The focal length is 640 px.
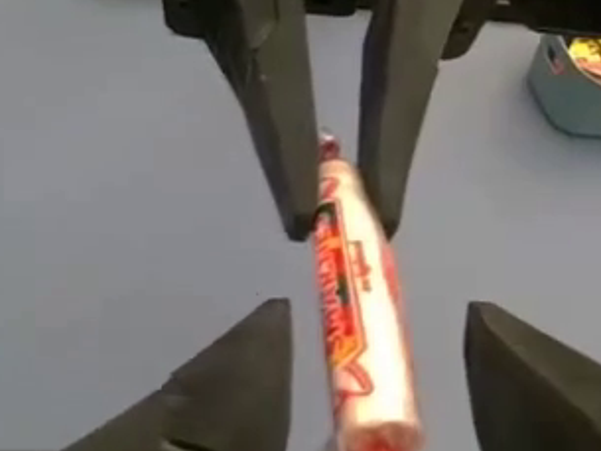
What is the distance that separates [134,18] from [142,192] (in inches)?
6.57

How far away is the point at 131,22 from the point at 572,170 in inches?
13.91

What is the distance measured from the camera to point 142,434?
62mm

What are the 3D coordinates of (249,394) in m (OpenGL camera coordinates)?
(-0.006, -0.019, -0.071)

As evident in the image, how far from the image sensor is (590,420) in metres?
0.07

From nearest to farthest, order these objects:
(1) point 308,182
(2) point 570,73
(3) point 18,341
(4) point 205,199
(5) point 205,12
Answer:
(1) point 308,182, (5) point 205,12, (3) point 18,341, (4) point 205,199, (2) point 570,73

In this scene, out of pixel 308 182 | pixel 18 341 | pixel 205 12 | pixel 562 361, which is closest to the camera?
pixel 562 361

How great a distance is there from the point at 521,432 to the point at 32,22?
1.527ft

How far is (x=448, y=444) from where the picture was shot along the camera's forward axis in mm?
332

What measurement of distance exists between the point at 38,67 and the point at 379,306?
395 mm

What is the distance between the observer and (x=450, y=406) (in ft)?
1.13

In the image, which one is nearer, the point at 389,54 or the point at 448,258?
the point at 389,54

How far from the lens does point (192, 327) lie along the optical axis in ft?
1.12

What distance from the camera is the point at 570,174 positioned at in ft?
1.58

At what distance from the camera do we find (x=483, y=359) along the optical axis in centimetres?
9.4

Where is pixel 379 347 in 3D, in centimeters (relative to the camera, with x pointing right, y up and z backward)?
(1.2, -1.9, -9.8)

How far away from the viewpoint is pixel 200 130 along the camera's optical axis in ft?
1.40

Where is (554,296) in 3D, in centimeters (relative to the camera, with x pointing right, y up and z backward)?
(16.4, -4.6, -40.6)

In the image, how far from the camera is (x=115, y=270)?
1.153ft

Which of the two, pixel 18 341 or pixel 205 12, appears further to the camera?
pixel 18 341

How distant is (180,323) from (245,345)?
10.43 inches

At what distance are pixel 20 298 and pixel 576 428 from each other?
315 mm

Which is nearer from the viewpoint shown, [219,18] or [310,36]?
[219,18]
